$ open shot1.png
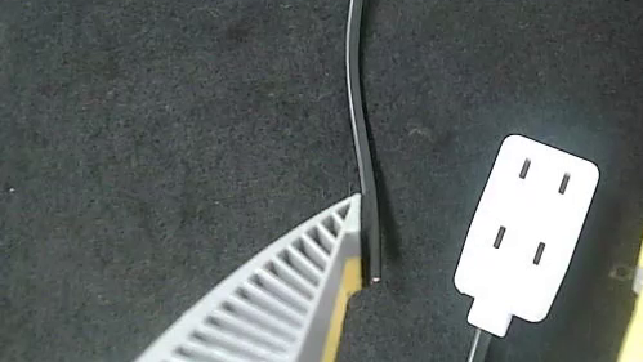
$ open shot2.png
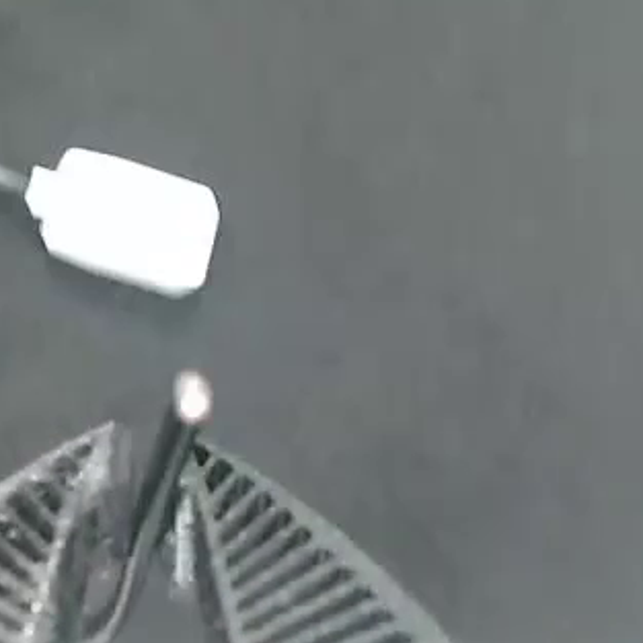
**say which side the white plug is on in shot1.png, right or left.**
right

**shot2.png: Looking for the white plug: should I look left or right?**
left

